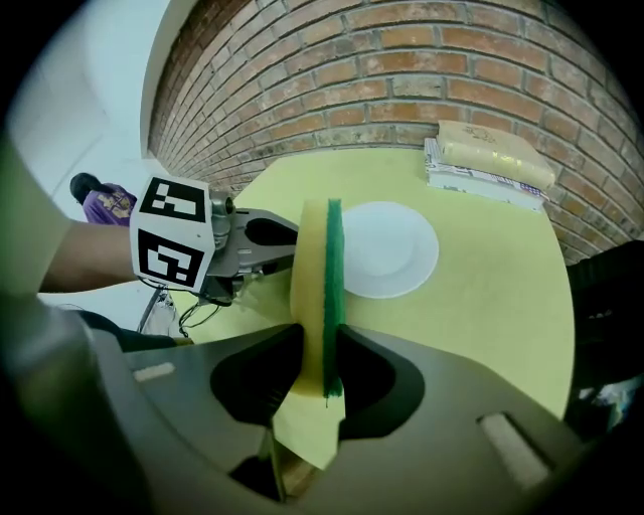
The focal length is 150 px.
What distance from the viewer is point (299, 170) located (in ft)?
1.353

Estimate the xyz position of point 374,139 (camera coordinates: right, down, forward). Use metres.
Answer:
(0.140, -0.311, 0.350)

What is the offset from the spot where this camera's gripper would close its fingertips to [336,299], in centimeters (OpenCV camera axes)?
(1.6, -2.1, -0.3)

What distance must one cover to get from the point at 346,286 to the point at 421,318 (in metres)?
0.090

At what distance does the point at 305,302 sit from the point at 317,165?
0.407 meters

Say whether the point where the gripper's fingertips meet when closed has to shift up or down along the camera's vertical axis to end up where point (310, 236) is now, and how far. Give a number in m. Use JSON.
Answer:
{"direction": "up", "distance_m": 0.066}

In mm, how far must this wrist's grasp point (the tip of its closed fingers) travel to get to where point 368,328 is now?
76

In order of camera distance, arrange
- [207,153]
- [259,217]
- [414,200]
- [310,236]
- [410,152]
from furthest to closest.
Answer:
[207,153] > [410,152] > [414,200] > [259,217] > [310,236]

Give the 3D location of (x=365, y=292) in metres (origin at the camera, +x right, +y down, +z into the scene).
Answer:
(0.048, 0.045, 0.167)

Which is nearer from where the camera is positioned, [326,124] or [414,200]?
[414,200]

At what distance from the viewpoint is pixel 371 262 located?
0.188m

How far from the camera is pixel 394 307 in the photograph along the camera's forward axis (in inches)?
6.05

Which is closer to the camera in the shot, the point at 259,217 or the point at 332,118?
the point at 259,217

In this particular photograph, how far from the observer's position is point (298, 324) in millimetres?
100

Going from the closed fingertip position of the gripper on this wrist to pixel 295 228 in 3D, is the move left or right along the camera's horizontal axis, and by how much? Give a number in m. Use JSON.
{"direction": "left", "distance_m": 0.028}

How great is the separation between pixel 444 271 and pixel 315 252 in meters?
0.158

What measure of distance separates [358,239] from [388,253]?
47mm

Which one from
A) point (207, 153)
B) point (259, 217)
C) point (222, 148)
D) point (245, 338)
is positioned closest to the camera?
point (245, 338)

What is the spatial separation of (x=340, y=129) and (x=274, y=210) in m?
0.307

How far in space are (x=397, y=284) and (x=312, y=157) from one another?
460 mm

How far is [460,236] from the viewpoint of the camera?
0.551 feet

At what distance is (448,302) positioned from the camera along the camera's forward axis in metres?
0.136

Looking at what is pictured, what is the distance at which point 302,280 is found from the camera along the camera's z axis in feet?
0.358

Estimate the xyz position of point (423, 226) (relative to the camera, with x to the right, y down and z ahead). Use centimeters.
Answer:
(13.6, -3.6, 18.6)

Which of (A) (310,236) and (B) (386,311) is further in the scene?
(B) (386,311)

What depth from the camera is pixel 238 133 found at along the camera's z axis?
19.96 inches

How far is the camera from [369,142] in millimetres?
363
